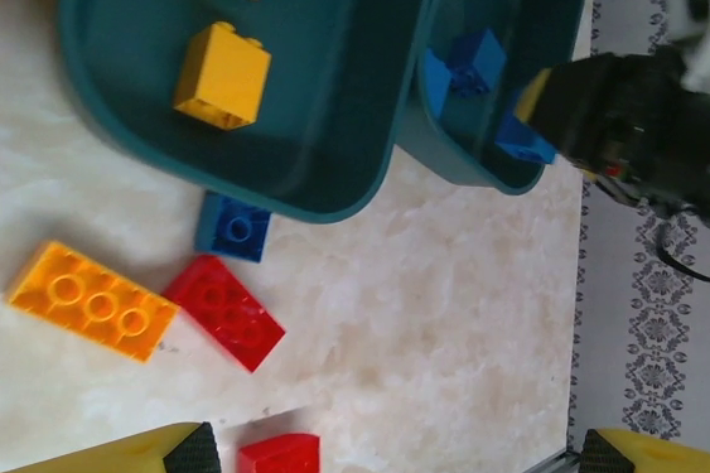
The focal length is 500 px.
If the gripper were directly over the blue brick at <438, 76> but should be over the orange lego at <63, 286>, which way should it shift to correct the error, right or left? Answer: left
If a robot that mixes up left and right were told to grab the one on the left in this view, which of the blue lego at <233, 227> or the blue brick at <438, 76> would it grab? Answer: the blue brick
Which side of the frame should the arm head for if it wants to avoid the blue lego at <233, 227>: left or right? Answer: right
To get farther from the orange lego at <63, 286>, which way should the gripper slide sideways in the camera's view, left or right? Answer: right
Suppose one were moved onto the camera's line of sight to the other, both keeping their distances. Which of the blue brick at <438, 76> or the orange lego at <63, 286> would be blocked? Answer: the blue brick
